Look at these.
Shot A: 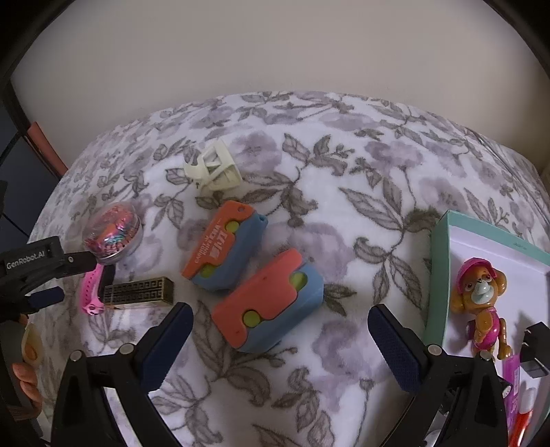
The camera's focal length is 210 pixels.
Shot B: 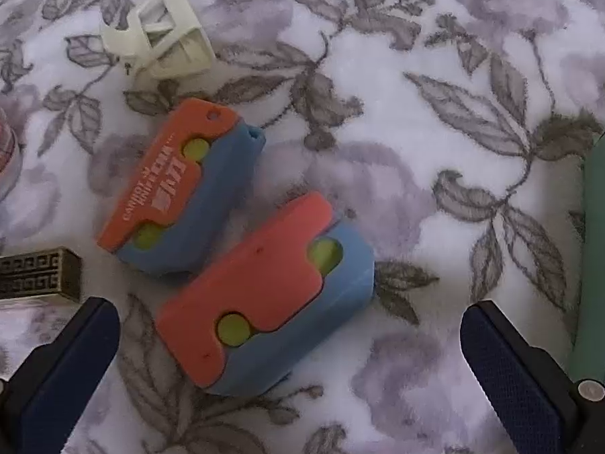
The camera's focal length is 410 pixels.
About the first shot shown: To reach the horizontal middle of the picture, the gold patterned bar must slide right.
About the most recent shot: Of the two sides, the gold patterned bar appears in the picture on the left.
